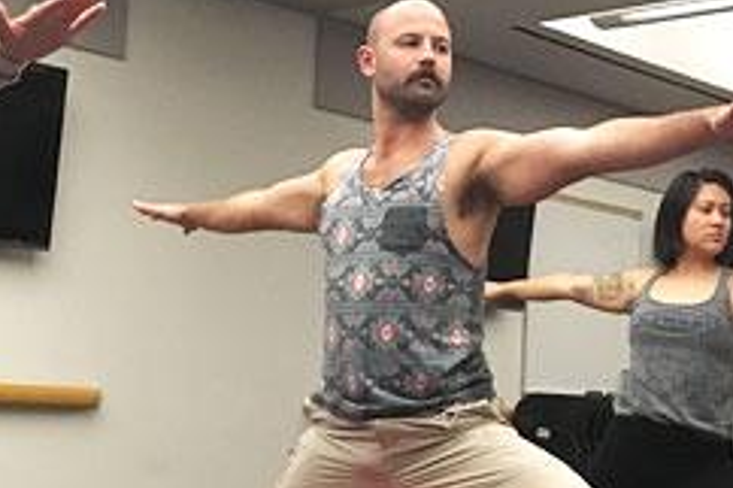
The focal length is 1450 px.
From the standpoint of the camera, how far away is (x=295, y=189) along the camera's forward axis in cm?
314

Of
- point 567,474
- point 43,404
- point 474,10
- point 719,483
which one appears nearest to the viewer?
point 567,474

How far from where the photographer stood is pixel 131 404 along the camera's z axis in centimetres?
650

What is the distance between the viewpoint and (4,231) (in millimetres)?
5884

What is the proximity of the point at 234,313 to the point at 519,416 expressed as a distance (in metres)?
1.97

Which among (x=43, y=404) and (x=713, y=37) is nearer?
(x=43, y=404)

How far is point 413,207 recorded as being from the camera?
2763 millimetres

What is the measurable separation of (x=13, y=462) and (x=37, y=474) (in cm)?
14

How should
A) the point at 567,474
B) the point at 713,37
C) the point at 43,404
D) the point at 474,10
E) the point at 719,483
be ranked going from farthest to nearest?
the point at 713,37 > the point at 474,10 > the point at 43,404 > the point at 719,483 > the point at 567,474

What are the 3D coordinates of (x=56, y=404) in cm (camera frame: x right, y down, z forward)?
(-133, 69, 613)

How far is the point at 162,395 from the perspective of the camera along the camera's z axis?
6.64m

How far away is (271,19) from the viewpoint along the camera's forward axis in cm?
719

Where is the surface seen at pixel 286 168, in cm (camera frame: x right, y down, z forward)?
(-40, -37, 721)

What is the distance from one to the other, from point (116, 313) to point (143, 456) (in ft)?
2.19

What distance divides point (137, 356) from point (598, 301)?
9.43 ft

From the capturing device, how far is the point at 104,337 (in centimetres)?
641

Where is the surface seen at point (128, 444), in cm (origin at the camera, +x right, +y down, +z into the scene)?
(-107, 90, 647)

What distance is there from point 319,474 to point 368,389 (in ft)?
0.75

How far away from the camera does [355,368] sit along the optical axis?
2.83 metres

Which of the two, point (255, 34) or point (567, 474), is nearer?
point (567, 474)

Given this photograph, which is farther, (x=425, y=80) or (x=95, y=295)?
(x=95, y=295)

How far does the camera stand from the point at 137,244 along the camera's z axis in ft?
21.6

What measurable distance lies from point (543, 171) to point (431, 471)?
0.61 m
